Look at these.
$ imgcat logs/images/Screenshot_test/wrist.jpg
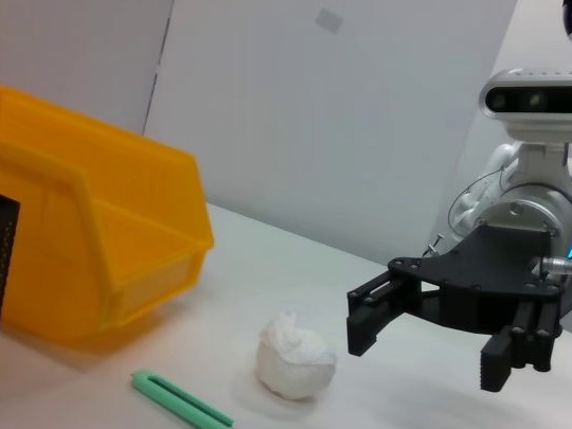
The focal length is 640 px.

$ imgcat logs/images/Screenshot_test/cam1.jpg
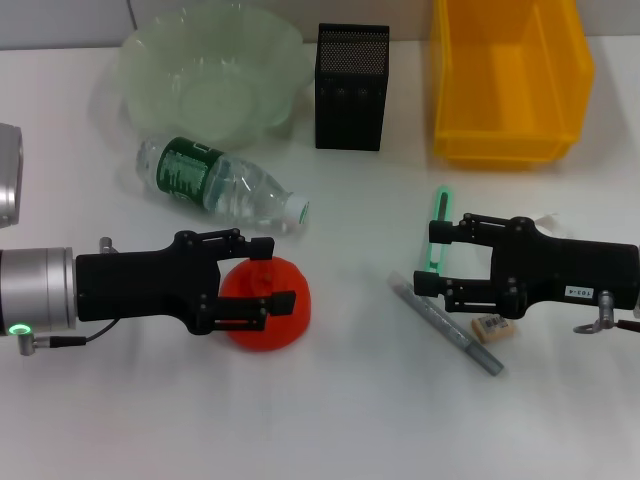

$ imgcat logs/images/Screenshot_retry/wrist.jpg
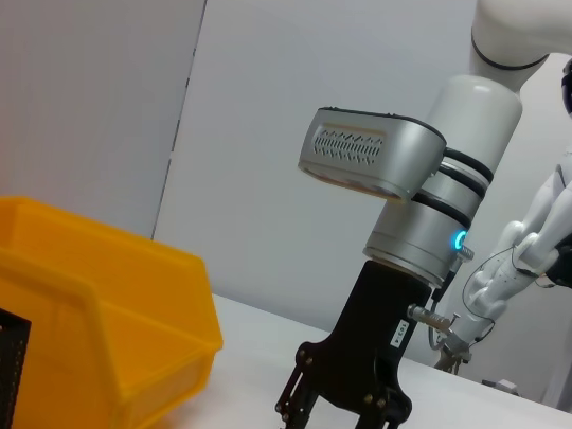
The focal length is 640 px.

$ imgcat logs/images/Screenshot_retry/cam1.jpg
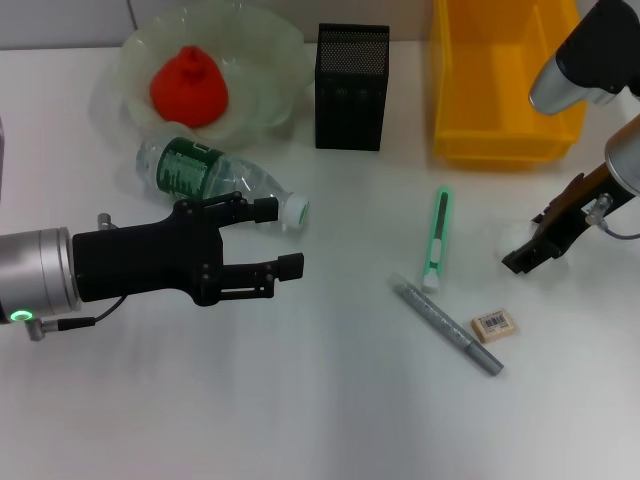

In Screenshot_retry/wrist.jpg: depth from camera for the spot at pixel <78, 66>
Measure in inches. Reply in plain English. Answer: It's about 24.9 inches away.
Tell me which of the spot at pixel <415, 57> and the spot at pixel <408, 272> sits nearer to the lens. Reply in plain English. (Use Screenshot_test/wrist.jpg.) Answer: It's the spot at pixel <408, 272>.
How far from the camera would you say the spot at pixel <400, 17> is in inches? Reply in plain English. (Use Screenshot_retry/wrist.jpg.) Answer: I'd say 32.0 inches.
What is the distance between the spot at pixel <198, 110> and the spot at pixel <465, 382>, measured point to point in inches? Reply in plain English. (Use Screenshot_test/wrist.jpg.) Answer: Best guess: 19.8 inches.
